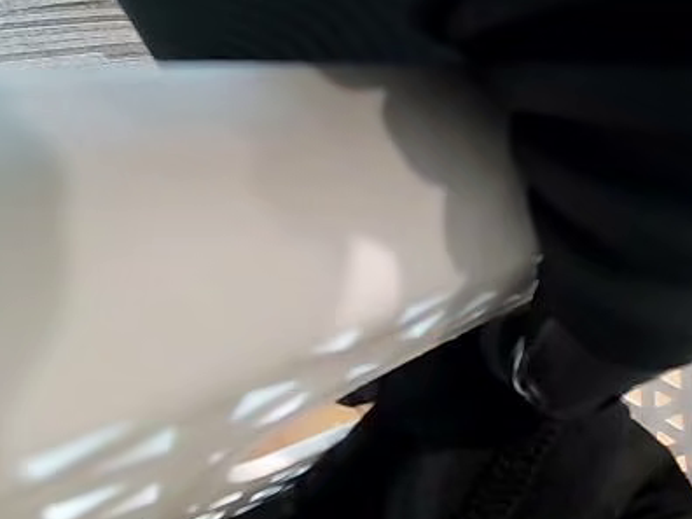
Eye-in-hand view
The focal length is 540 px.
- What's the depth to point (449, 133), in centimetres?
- I'd estimate 6.8cm.
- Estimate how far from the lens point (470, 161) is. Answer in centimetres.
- I'd estimate 6.9cm.
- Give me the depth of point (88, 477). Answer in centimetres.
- Estimated at 6.1cm.
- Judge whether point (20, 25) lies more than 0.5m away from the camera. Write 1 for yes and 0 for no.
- 1
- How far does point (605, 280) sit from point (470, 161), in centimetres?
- Estimated: 2.3cm.
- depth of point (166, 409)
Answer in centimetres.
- That's 5.8cm.
